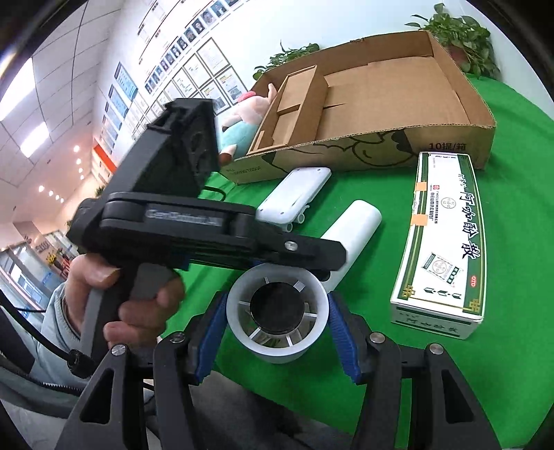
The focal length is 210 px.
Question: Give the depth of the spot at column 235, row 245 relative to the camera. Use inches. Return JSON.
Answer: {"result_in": 3.3}

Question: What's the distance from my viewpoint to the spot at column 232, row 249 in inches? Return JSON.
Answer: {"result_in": 3.6}

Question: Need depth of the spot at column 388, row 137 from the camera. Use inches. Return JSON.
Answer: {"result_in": 7.5}

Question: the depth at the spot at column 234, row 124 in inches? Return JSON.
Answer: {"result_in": 13.6}

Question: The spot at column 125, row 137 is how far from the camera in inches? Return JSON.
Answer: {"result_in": 111.7}

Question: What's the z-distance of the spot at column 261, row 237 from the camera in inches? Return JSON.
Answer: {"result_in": 4.0}

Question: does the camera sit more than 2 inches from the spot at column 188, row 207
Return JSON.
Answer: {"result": true}

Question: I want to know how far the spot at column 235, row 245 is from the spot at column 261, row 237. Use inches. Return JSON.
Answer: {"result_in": 0.7}

